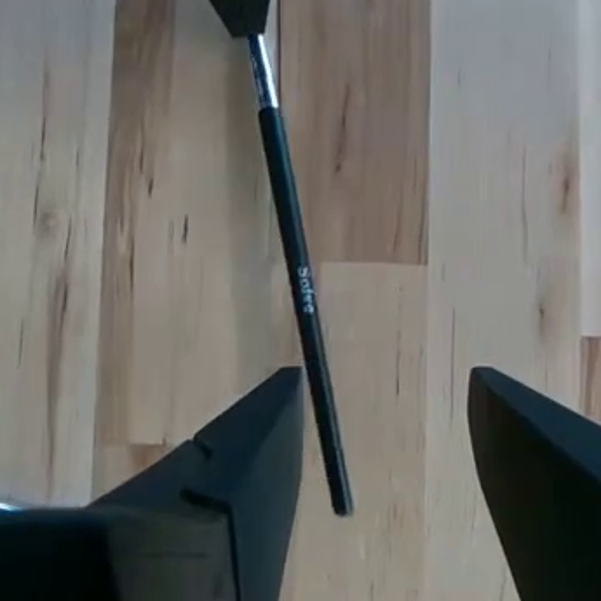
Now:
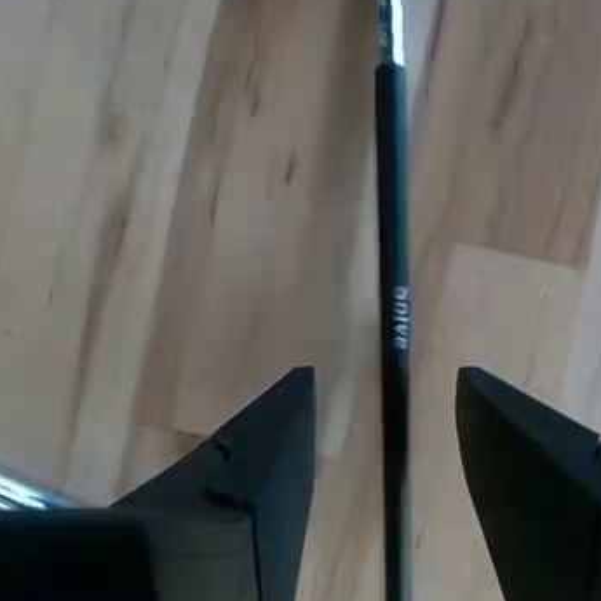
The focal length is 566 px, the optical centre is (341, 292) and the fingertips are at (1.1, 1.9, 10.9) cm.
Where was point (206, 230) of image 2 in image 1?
[129, 289]
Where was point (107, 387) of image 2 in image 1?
[73, 421]
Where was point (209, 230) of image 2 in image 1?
[132, 288]
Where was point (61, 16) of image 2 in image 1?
out of view
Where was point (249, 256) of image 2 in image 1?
[165, 303]
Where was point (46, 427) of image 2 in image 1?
[30, 460]
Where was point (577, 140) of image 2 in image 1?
[401, 168]
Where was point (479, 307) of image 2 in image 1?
[350, 306]
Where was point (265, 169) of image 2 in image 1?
[166, 234]
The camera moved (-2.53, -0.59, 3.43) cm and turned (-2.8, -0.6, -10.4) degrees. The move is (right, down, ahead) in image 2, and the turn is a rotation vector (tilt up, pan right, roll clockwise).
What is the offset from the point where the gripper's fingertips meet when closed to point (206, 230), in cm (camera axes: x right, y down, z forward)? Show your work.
Match in image 1: (129, 289)
Lens distortion: small
Without the rotation = (129, 289) rotated by (2.8, 0.6, 10.4) degrees = (142, 224)
Parallax in x = 142 − 206 = -64 px
Pixels from centre = 142 − 341 = -199 px
Depth = (focal length × move right − pixels from centre × move ahead) ÷ parallax = (566 × (-2.53) − (-199) × 3.43) ÷ (-64) = (-1431.98 − (-682.57)) ÷ (-64) = -749.41 ÷ (-64) = 11.7 cm
Right of the camera = (x − centre x) × depth ÷ focal length = (206 − 341) × 11.7 ÷ 566 = -2.8 cm
Down from the camera = (y − centre y) × depth ÷ focal length = (230 − 292) × 11.7 ÷ 566 = -1.3 cm
Offset = (right, down, depth) − fingertips = (-2.8, -1.3, 11.7) − (1.1, 1.9, 10.9) = (-3.9, -3.2, 0.8) cm
Would closing now pinch that exact spot? no
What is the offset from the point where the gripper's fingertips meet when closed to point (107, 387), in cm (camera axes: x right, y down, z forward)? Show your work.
Match in image 1: (73, 421)
Lens distortion: small
Without the rotation = (73, 421) rotated by (2.8, 0.6, 10.4) degrees = (66, 343)
Parallax in y = 343 − 387 = -44 px
Pixels from centre = 343 − 292 = 51 px
Depth = (focal length × move down − pixels from centre × move ahead) ÷ parallax = (566 × (-0.59) − 51 × 3.43) ÷ (-44) = (-333.94 − 174.93) ÷ (-44) = -508.87 ÷ (-44) = 11.6 cm
Right of the camera = (x − centre x) × depth ÷ focal length = (107 − 341) × 11.6 ÷ 566 = -4.8 cm
Down from the camera = (y − centre y) × depth ÷ focal length = (387 − 292) × 11.6 ÷ 566 = 1.9 cm
Offset = (right, down, depth) − fingertips = (-4.8, 1.9, 11.6) − (1.1, 1.9, 10.9) = (-5.9, 0.0, 0.7) cm
Would closing now pinch that exact spot? no
